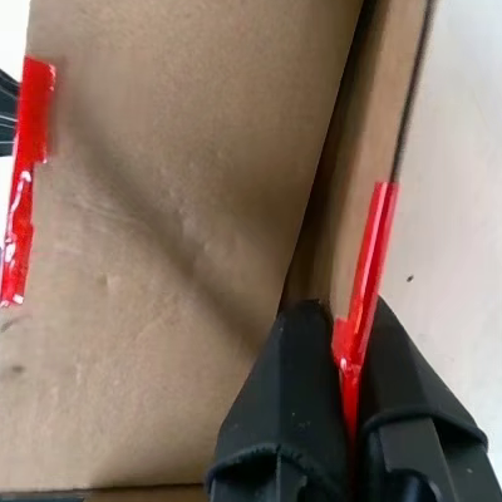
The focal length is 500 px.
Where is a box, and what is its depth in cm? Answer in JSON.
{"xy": [195, 116], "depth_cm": 9.4}
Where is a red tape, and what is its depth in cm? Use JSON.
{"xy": [39, 74], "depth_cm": 8.1}
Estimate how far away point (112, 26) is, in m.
0.08
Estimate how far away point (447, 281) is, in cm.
14.9
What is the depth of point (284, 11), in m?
0.10
